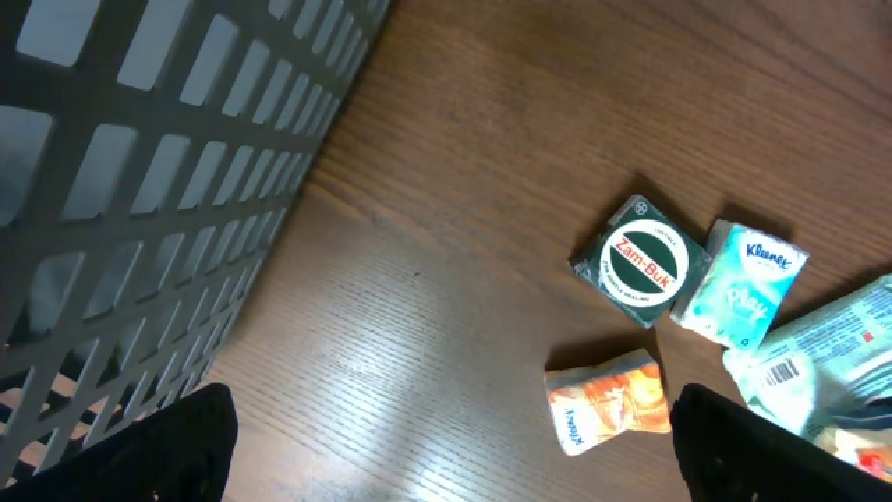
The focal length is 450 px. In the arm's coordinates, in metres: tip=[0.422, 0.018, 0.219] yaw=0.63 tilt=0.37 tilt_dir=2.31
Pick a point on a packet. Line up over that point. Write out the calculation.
Packet: pixel (605, 396)
Where the gripper would land: (459, 270)
Error right in the picture ≈ 0.095 m
Error up in the picture ≈ -0.075 m
Picture right, in the arm's axes = (cos(yaw), sin(yaw)) = (cos(0.63), sin(0.63)) = (0.808, 0.589)
Picture up, in the arm's axes = (-sin(yaw), cos(yaw)) = (-0.589, 0.808)
Move = error right * picture right + error up * picture up = 0.095 * (0.808, 0.589) + (-0.075) * (-0.589, 0.808) = (0.121, -0.005) m
Goal = tip + move = (0.422, 0.018) + (0.121, -0.005) = (0.543, 0.013) m
Length of the move = sqrt(0.121^2 + (-0.005)^2) = 0.121 m
Lined up before the move (within 0.02 m)? 0.121 >= 0.02, so no
